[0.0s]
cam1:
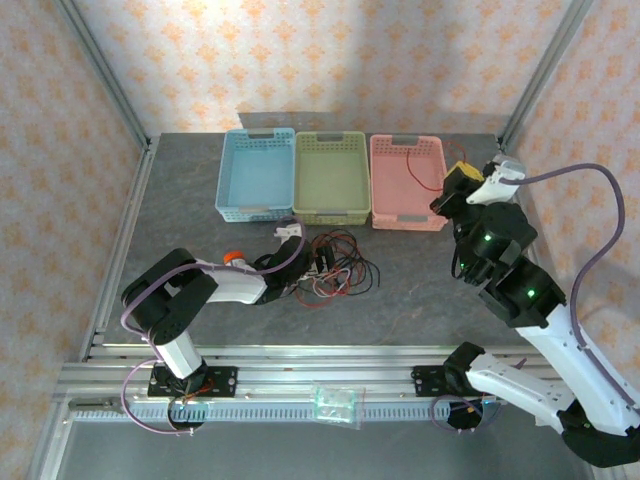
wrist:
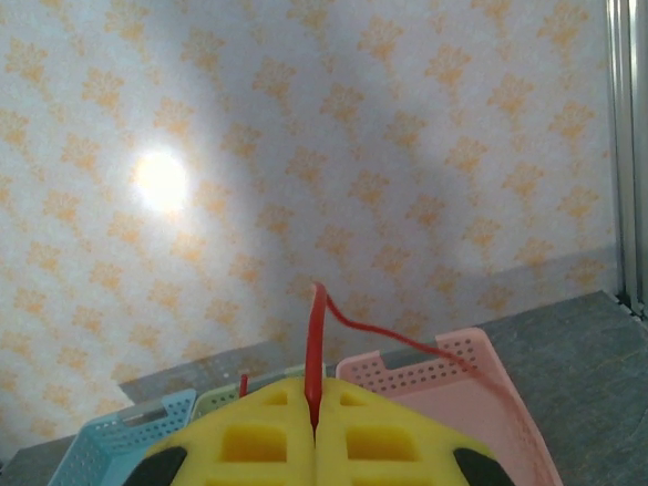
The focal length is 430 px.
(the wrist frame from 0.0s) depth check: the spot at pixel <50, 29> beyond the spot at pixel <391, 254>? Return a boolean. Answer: False
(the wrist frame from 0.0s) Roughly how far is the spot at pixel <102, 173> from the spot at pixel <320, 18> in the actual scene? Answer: About 36.3 cm
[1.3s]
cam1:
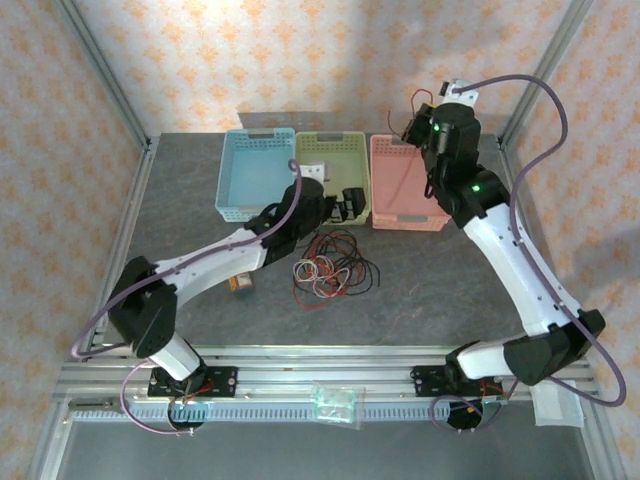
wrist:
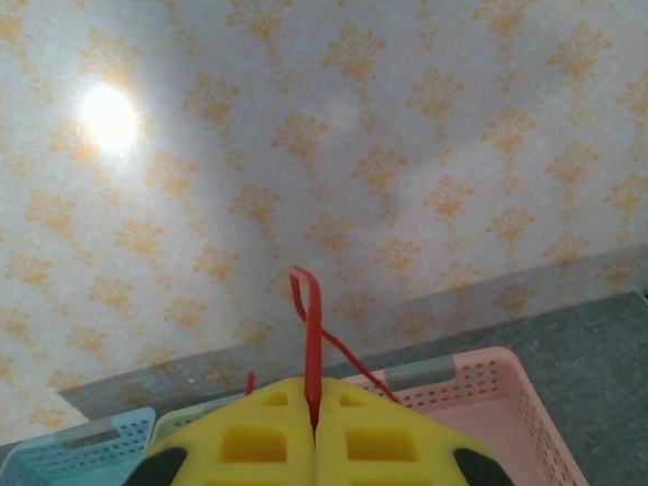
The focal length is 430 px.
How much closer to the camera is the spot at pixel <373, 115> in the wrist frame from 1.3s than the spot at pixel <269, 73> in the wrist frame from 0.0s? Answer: 10.9 cm
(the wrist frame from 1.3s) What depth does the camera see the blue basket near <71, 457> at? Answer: About 57.9 cm
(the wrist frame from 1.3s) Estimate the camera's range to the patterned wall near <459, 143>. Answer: About 46.4 cm
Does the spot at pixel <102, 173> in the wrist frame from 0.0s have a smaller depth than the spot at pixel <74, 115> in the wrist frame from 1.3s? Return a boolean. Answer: False
